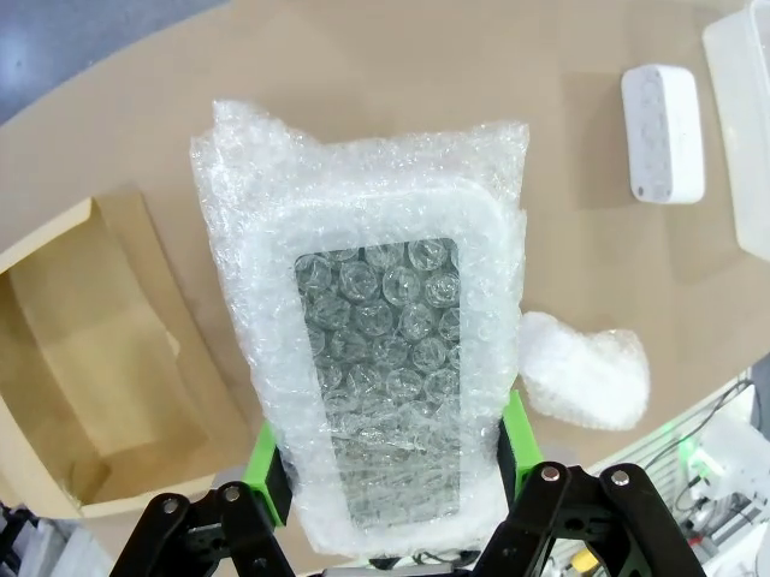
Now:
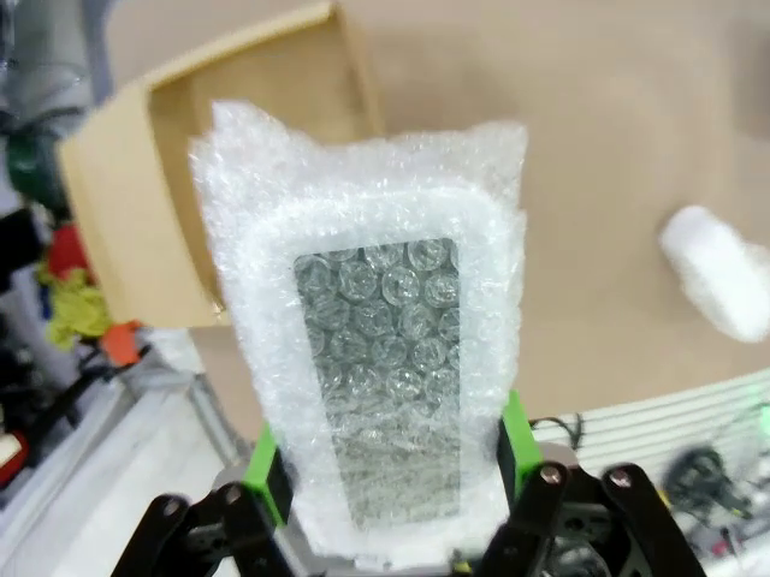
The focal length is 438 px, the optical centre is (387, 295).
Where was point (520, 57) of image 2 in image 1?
hidden
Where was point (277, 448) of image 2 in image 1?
on the gripper
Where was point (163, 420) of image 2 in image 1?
[95, 558]
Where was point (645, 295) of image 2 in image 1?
hidden
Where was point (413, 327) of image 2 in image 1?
moved
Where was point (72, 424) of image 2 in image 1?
[13, 569]
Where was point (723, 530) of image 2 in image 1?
hidden
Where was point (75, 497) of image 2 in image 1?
out of view
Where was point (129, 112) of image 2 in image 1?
out of view
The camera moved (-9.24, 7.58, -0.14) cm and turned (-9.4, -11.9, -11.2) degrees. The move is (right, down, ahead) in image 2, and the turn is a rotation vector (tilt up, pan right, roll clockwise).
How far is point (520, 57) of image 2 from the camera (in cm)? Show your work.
In image 1: hidden, so can't triangulate
Depth by eye ≈ 34.6 cm
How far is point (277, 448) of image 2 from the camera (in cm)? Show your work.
In image 1: it moves with the camera, so can't triangulate
Depth by eye ≈ 12.3 cm
